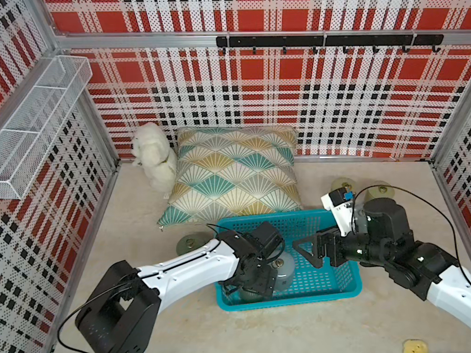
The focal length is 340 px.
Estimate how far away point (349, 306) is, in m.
0.903
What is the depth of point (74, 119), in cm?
104.8
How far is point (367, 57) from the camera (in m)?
0.989
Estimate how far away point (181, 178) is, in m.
0.992
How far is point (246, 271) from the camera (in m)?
0.644
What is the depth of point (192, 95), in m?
1.089
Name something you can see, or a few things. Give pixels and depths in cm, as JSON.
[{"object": "yellow sponge toy", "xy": [414, 350], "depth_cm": 80.1}]
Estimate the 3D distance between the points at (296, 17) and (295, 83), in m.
0.207
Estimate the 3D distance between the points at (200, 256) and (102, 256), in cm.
57.3
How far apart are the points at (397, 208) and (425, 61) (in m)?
0.632
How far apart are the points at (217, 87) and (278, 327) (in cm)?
72.3
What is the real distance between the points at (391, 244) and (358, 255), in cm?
8.5
